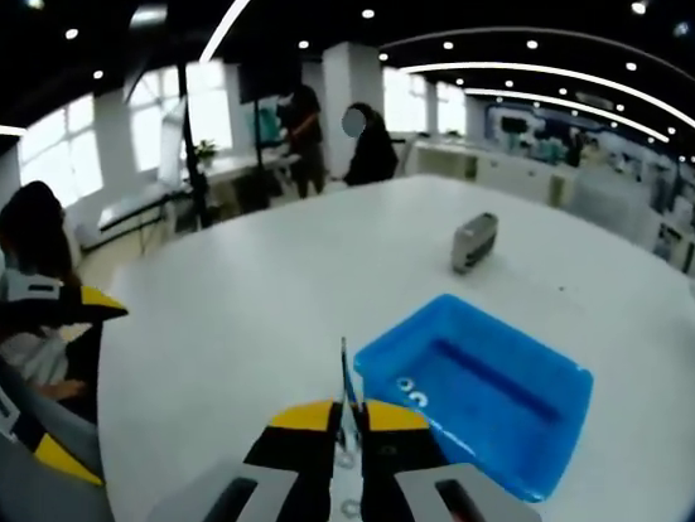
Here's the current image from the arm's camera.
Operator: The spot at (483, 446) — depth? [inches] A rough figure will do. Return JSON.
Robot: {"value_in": 6}
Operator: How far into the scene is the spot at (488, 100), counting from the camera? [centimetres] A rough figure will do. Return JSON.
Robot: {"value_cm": 461}
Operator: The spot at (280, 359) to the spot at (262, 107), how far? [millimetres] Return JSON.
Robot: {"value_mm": 1655}
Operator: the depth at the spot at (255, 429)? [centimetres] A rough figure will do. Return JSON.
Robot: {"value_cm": 18}
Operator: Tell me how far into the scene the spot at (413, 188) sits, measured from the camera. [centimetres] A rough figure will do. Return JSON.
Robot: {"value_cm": 84}
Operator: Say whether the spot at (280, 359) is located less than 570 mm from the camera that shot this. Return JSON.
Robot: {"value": true}
